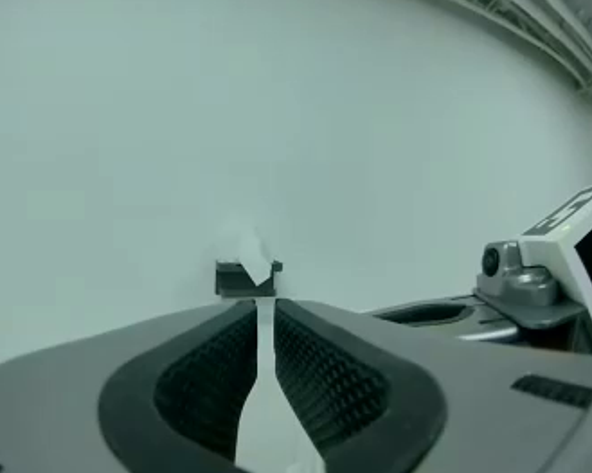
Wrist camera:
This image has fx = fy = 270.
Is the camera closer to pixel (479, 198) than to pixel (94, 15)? No.
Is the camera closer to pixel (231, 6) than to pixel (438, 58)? Yes.
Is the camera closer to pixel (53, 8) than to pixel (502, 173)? Yes.
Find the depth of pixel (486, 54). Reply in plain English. The range from the camera to pixel (486, 54) is 53.3 in.
